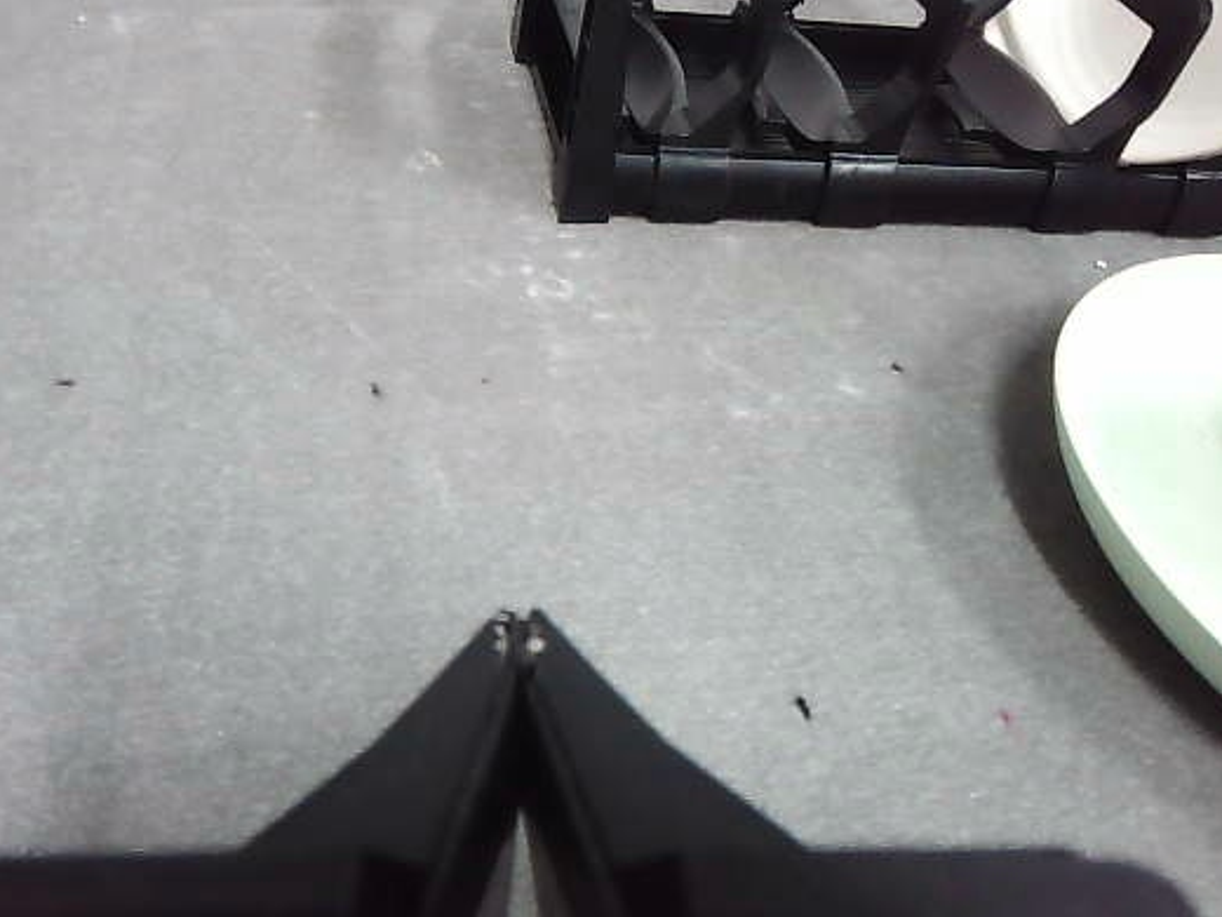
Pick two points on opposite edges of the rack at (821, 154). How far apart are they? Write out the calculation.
Real span ≈ 22.4 cm
Opposite edges: (513, 39), (1187, 57)
Span in the image = √((1187 - 513)² + (57 - 39)²) = 674 px
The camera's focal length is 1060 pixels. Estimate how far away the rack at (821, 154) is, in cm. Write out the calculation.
Distance = focal length × real span / span in the image = 1060 × 22.4 / 674 = 35.2 cm
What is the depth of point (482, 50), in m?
0.413
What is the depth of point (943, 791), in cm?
20.9
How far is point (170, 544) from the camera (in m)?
0.228
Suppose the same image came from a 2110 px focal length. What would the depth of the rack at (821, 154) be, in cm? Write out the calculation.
Distance = focal length × real span / span in the image = 2110 × 22.4 / 674 = 70.1 cm
